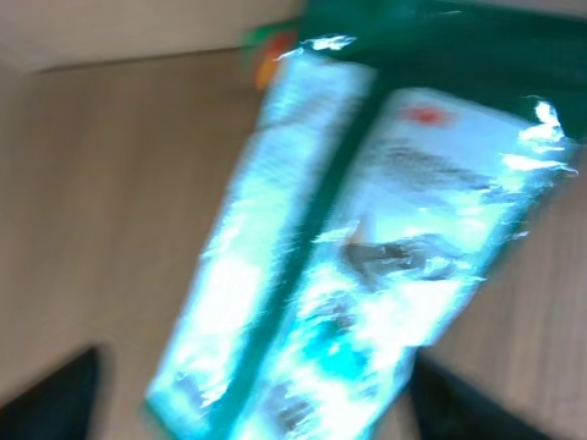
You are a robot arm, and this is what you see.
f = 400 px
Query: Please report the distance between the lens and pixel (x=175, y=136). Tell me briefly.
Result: About 32.0 centimeters.
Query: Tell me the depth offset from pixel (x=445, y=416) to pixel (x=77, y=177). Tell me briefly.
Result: 28.8 centimeters more distance.
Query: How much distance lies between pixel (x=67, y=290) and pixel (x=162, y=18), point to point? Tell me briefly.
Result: Close to 24.6 centimeters.
